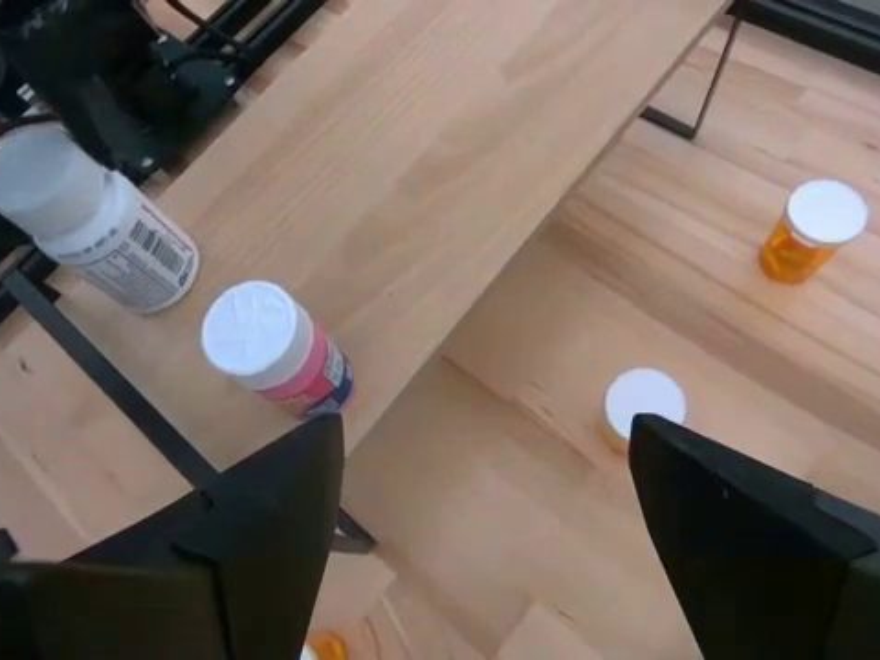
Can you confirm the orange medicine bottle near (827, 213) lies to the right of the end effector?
Yes.
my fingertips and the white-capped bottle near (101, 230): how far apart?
roughly 8.9 inches
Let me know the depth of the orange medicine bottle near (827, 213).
About 14.4 inches from the camera.
